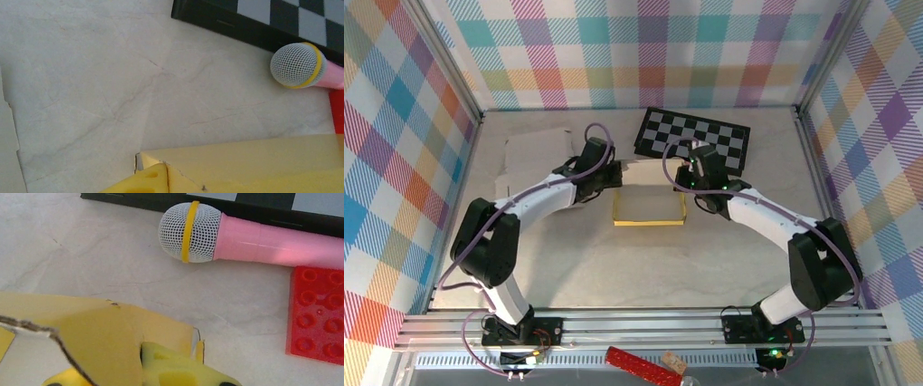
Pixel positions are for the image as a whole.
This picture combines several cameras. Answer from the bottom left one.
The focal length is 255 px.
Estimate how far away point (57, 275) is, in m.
0.279
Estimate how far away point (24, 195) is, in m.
0.343
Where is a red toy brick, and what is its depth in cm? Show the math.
Position in the image: (317, 315)
Edges: (315, 359), (322, 269)
Span in pixels = sqrt((322 - 315)**2 + (359 - 269)**2) = 90 px
True span ~ 6.2 cm
Distance from the camera = focal length * true span / span in pixels = 255 * 6.2 / 90 = 17.6 cm
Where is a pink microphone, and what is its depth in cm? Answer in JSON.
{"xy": [236, 237], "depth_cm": 19.0}
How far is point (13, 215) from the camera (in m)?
0.336
